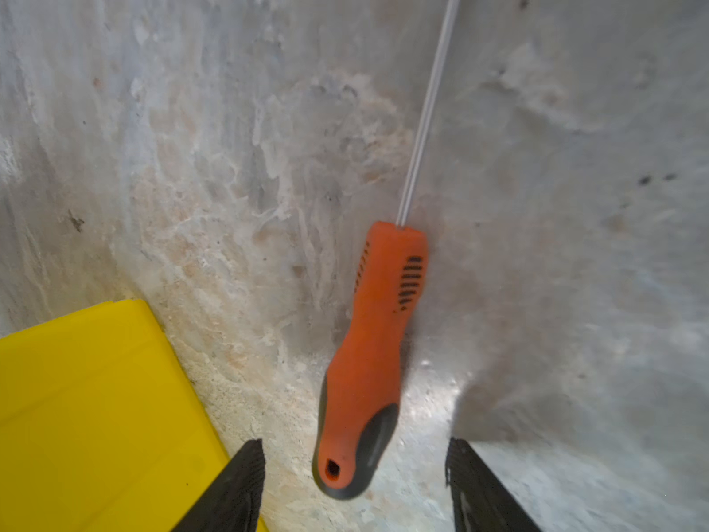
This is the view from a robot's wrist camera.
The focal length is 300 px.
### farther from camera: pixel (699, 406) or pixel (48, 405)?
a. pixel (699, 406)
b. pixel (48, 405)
b

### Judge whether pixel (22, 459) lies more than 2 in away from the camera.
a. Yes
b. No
a

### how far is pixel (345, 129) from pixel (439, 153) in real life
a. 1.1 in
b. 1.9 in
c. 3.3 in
a

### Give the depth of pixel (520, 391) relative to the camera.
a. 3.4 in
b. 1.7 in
a

